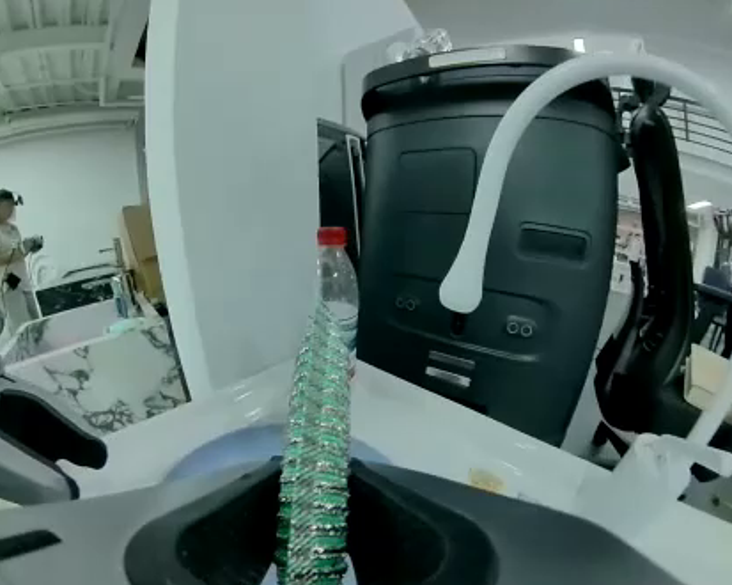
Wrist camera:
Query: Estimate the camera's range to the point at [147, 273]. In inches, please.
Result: 41.6 inches
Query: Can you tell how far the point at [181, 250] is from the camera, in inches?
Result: 11.9 inches
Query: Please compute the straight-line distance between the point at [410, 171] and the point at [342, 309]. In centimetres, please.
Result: 38.2 centimetres
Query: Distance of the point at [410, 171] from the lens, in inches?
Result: 21.6 inches
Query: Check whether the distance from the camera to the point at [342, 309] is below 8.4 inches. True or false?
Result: false
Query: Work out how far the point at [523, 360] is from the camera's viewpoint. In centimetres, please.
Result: 49.6 centimetres
